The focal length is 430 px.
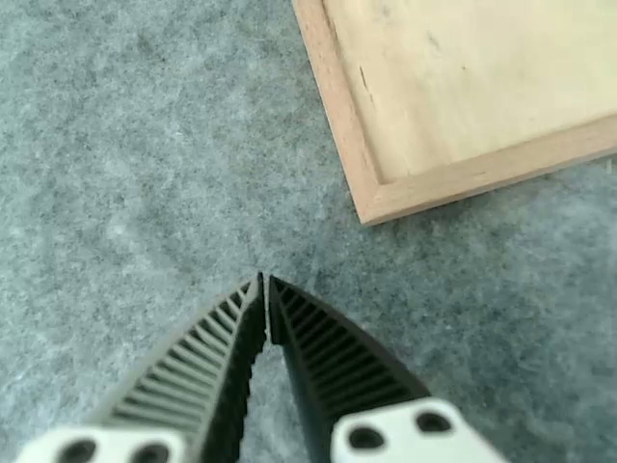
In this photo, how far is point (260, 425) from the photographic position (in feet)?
0.428

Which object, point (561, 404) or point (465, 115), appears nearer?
point (561, 404)

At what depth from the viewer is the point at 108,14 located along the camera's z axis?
173 millimetres

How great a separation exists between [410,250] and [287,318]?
47 millimetres

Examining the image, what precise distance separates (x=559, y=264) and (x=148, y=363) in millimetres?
112

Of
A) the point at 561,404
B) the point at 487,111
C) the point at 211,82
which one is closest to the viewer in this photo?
the point at 561,404

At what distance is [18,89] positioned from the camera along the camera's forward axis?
172mm

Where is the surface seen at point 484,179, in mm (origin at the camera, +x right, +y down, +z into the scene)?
(53, -17, 130)

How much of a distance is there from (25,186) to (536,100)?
178mm

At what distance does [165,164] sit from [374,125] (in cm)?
7.3

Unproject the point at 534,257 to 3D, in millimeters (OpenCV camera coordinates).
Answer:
(67, 6, 127)

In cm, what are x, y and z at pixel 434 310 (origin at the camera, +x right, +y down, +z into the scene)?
(3.8, 2.2, 12.8)

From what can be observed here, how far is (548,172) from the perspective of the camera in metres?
0.131

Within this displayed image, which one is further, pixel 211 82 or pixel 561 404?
pixel 211 82

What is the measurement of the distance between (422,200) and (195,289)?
0.253ft

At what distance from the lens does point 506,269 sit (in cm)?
12.7

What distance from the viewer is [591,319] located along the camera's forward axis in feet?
0.396

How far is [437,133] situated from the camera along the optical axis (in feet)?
0.455

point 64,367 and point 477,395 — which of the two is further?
point 64,367

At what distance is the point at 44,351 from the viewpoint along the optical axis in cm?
14.5

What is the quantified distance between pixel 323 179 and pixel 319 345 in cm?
6.2

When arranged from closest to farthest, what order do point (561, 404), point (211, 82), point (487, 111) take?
1. point (561, 404)
2. point (487, 111)
3. point (211, 82)

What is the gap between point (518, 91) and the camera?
13.8cm
